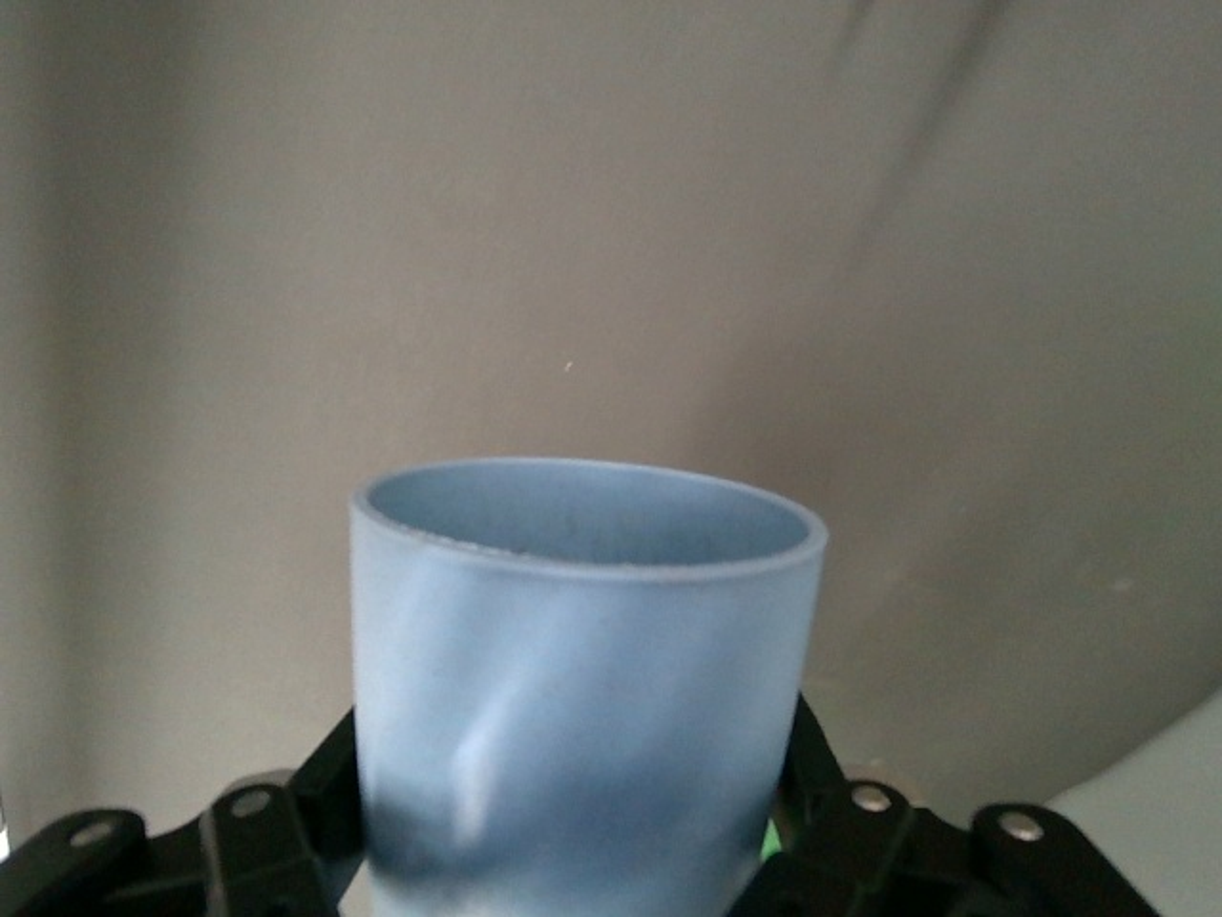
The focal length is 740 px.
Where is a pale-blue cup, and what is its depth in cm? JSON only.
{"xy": [579, 631], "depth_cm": 9.3}
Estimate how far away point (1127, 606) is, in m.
0.66
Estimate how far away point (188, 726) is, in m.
0.89
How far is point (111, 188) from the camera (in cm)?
51.9
